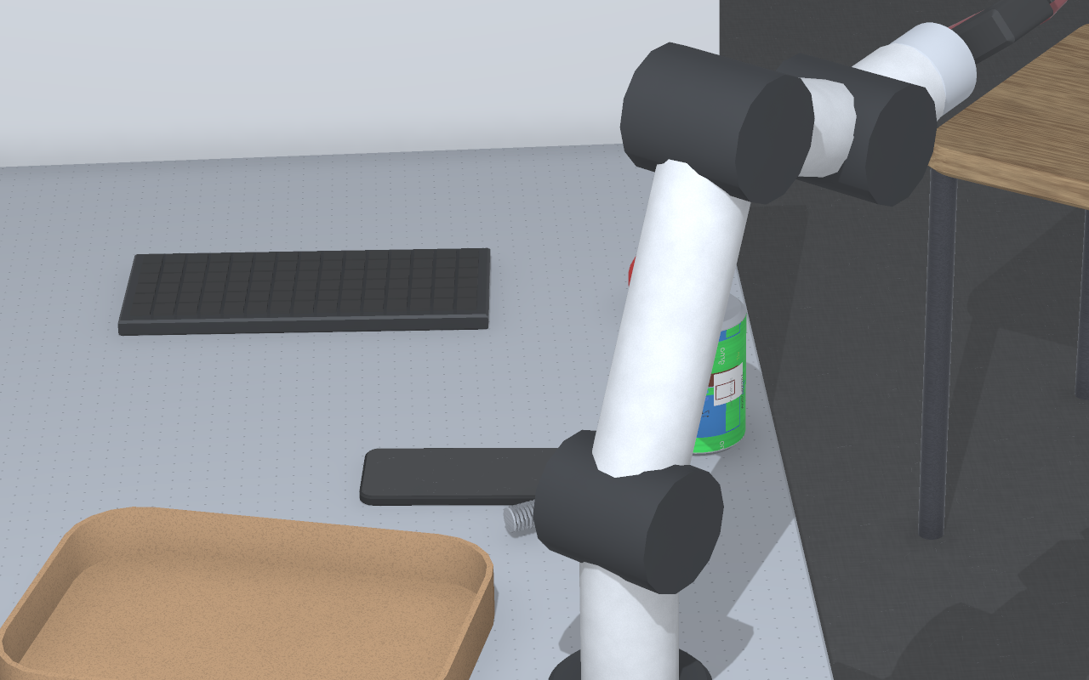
- Estimate the camera's range to the keyboard at (307, 291). [m]
- Approx. 2.80 m.
- Please tell me whether the spot at pixel (706, 155) or the phone at (452, 476) is farther from the camera.
- The phone at (452, 476).
- Find the distance between the spot at pixel (393, 533) and the camera. [m]
- Approx. 2.40 m.
